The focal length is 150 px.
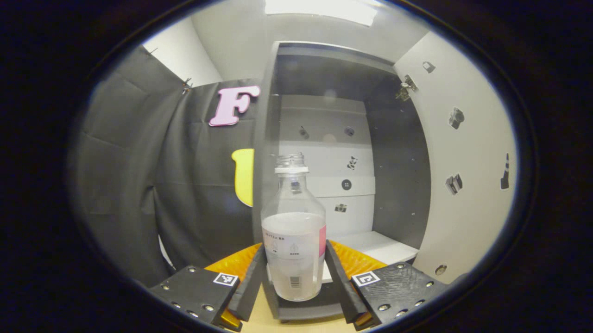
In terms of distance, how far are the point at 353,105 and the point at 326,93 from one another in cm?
14.7

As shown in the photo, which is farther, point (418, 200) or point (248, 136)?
point (248, 136)

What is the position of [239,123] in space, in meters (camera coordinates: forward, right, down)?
(0.781, -0.329, -0.305)

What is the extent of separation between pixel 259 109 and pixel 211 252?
0.800 metres

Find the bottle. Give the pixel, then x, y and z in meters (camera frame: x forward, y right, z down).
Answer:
(293, 236), at (0.100, -0.001, 0.057)

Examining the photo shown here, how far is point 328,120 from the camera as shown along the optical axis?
572 millimetres

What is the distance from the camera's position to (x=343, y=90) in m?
0.501

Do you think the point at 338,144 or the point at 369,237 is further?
the point at 338,144

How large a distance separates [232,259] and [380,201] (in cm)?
53.1

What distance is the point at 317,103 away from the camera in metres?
0.583

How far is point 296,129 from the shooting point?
0.557 m

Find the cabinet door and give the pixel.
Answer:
(468, 175)

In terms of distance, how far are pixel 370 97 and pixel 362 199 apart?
1.599 ft

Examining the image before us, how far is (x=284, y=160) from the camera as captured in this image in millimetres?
127

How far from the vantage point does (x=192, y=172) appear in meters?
0.653

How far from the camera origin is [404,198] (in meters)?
0.340

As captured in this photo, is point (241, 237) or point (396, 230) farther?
point (241, 237)

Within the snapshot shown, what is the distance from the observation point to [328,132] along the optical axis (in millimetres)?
561

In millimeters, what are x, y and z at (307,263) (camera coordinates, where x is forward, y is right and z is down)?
(102, 10, 91)
